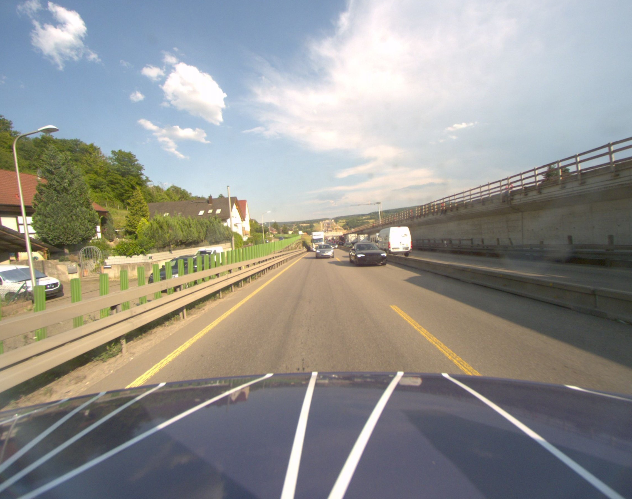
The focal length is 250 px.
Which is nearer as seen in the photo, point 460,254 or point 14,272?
point 14,272

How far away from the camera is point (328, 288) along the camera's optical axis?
900 cm

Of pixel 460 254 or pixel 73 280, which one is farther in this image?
pixel 460 254

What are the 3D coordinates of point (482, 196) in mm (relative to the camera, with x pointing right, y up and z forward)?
(14958, 4770, 22729)

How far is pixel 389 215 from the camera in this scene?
52.8 metres

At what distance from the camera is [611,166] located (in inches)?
505

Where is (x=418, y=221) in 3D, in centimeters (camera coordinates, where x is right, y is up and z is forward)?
(1544, 414, 3823)

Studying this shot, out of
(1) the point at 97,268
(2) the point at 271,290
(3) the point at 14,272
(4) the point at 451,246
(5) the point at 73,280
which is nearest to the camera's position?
(2) the point at 271,290

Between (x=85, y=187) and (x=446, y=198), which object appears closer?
(x=85, y=187)

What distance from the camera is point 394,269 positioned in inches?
556

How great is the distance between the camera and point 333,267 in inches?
653

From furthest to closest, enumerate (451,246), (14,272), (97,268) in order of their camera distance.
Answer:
1. (451,246)
2. (97,268)
3. (14,272)

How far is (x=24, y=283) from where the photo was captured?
12.0 meters

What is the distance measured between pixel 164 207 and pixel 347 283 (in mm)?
51341

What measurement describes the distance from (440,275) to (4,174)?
121 ft

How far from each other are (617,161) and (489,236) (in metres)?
12.0

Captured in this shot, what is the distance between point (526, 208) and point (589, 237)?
450cm

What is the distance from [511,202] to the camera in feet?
64.9

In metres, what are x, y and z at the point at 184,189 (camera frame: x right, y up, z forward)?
(-33.86, 15.49, 65.06)

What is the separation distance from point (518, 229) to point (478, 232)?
5.13 metres

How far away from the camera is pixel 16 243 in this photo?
657 inches

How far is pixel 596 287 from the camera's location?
7.67 metres

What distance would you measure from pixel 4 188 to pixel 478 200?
41.7 metres
